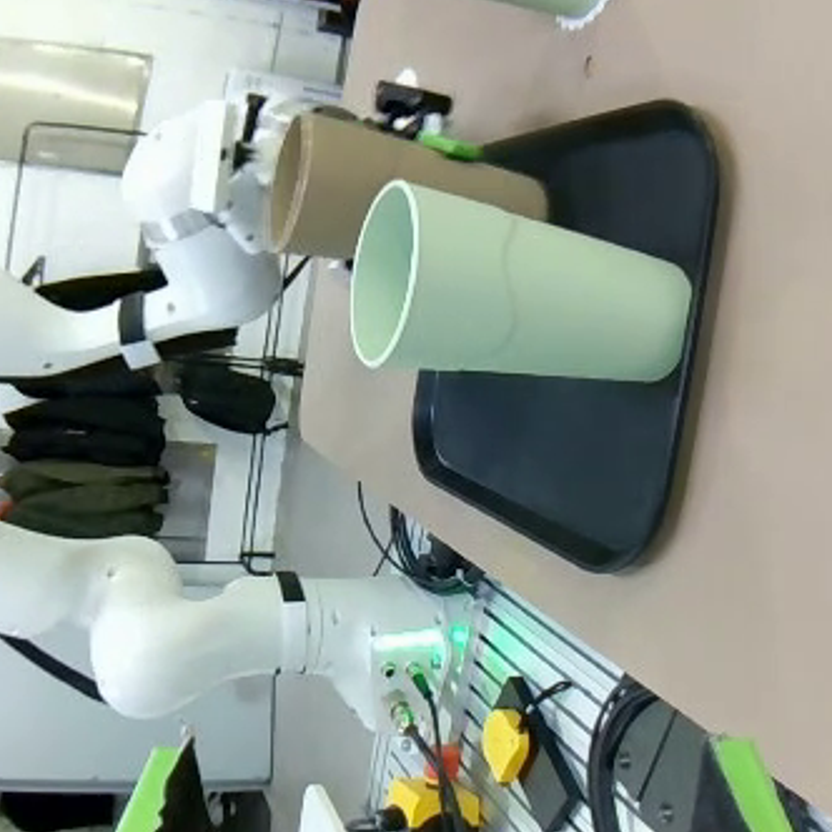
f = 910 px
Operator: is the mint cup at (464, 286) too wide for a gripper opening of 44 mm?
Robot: yes
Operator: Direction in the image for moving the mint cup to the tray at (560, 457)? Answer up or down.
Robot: down
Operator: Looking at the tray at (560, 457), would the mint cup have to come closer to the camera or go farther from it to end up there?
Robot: farther
